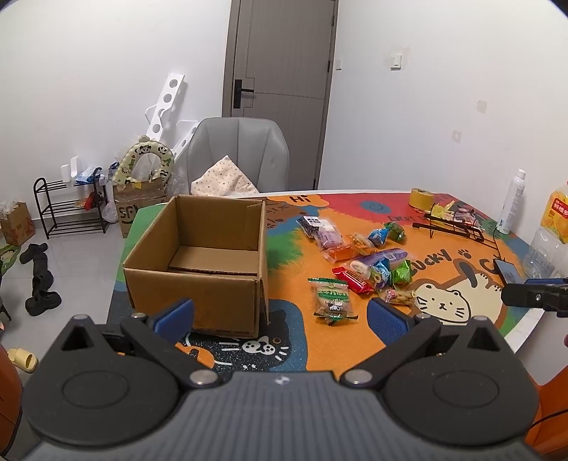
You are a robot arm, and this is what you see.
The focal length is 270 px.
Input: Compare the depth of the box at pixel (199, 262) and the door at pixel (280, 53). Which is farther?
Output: The door.
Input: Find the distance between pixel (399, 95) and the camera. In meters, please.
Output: 1.239 m.
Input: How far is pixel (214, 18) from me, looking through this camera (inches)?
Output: 55.7 in.
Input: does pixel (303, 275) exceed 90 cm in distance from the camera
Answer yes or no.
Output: No.
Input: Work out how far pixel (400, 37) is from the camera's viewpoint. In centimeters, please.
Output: 108.5 cm.
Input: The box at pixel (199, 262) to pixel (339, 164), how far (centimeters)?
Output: 179.0 cm.
